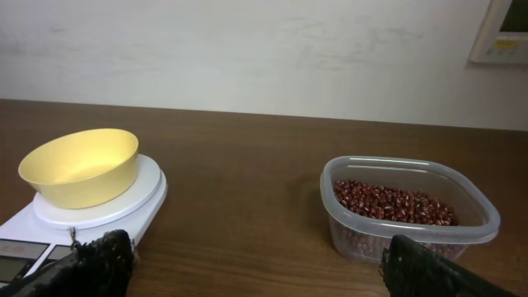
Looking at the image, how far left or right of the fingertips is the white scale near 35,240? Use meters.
From here, 0.236 meters to the left.
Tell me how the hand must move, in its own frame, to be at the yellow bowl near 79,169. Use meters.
It's 0.242 meters to the left, 0.100 meters down and 0.233 meters forward.
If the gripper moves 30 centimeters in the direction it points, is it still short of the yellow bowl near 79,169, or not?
no
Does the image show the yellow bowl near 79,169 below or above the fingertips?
The yellow bowl near 79,169 appears above the fingertips in the image.
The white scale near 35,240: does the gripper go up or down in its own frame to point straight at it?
In the gripper frame, pointing straight at the white scale near 35,240 requires the gripper to move down.
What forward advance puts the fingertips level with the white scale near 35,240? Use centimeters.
About 13.8 centimeters, forward only.
